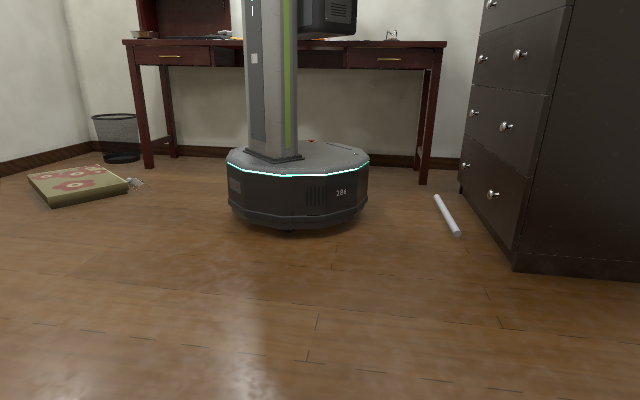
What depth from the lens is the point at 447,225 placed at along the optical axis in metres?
1.439

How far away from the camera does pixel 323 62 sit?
209.4 cm

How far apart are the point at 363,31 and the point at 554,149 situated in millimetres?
1438

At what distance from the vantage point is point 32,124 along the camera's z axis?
2.116 metres

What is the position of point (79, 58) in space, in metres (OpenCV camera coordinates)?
(-1.603, -0.943, 2.374)

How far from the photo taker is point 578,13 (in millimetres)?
860

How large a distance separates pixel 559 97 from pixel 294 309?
2.889ft

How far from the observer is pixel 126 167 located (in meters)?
2.190

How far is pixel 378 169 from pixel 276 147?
3.582 feet

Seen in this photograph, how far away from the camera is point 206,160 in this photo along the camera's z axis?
238.9 cm

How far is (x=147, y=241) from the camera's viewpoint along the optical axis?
49.75 inches

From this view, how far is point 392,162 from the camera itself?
90.18 inches

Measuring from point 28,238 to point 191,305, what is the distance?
0.796 metres

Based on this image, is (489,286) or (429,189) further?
(429,189)

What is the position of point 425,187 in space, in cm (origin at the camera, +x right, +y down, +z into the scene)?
(56.5, -6.7, 190.8)

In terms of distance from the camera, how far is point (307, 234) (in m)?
1.339

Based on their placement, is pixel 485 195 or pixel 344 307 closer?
pixel 344 307

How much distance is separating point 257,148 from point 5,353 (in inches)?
36.08

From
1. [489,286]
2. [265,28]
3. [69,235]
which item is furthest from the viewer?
[69,235]

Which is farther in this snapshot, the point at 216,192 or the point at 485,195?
the point at 216,192

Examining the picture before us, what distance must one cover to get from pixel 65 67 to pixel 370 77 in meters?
1.970

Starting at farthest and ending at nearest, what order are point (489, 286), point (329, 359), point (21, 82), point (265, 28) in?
point (21, 82), point (265, 28), point (489, 286), point (329, 359)

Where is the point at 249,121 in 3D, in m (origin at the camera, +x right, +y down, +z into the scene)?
(-0.274, -0.306, 1.386)
